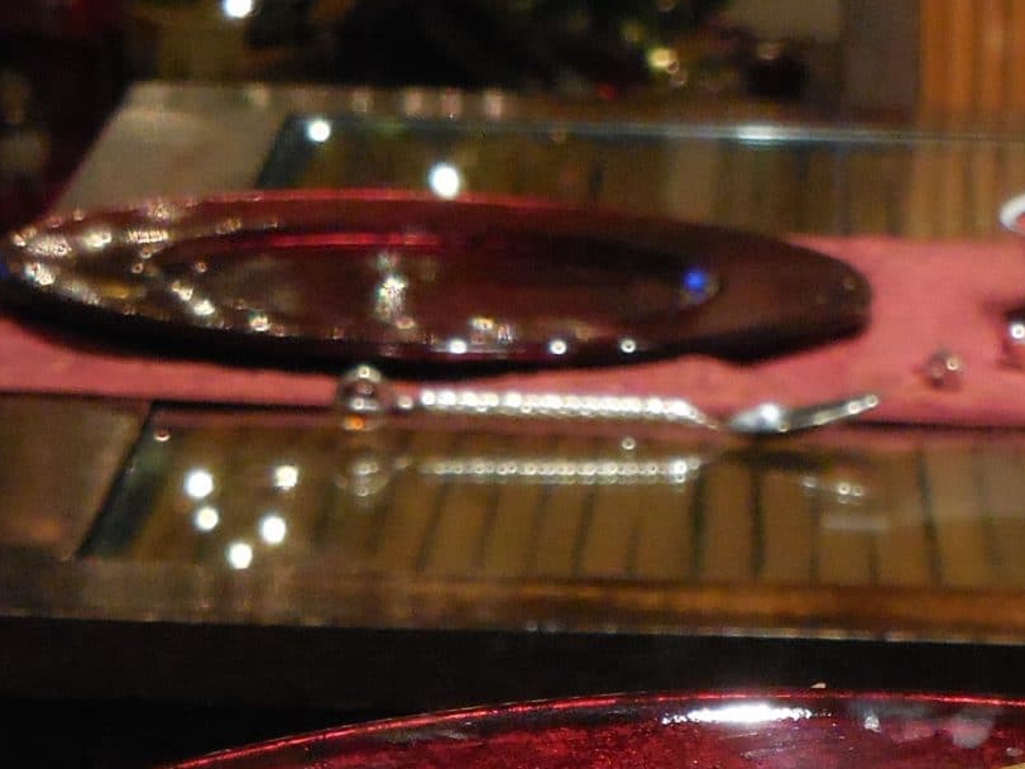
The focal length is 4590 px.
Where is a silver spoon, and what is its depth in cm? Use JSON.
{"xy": [583, 409], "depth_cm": 150.1}
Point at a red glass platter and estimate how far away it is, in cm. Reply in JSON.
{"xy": [424, 285], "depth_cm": 165.4}
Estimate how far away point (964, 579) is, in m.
1.377
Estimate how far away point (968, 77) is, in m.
2.240
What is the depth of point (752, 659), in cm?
133.9
